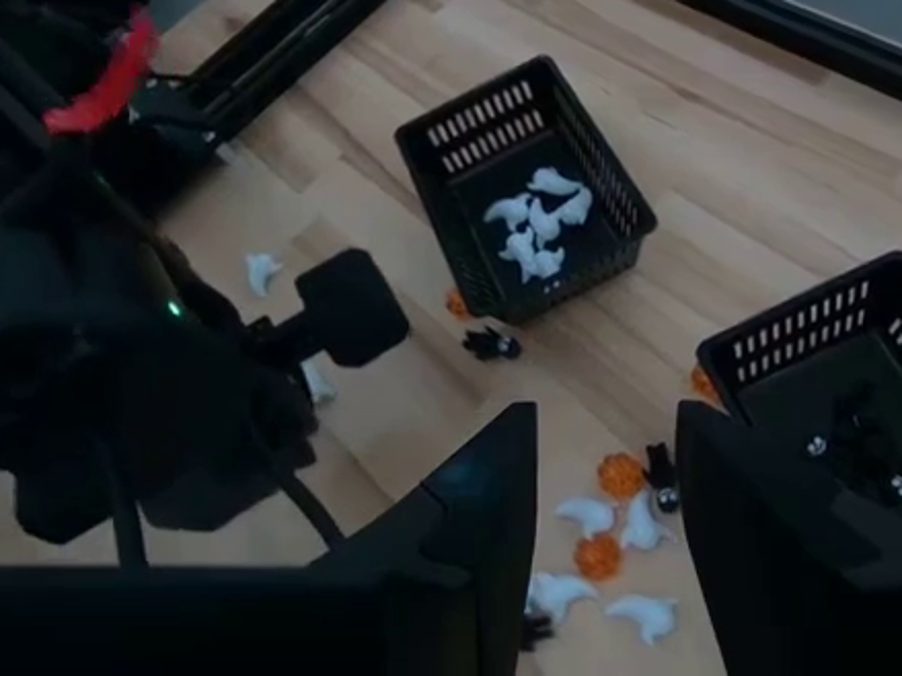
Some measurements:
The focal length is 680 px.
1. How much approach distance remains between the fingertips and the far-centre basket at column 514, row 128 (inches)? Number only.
15.0
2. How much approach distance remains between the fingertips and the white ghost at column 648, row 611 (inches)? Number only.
6.1
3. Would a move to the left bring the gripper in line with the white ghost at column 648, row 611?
Nope.
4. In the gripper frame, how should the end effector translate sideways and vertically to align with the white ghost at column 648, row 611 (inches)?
right by 1.6; down by 7.6
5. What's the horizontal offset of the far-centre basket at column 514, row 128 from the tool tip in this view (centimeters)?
left by 3.0
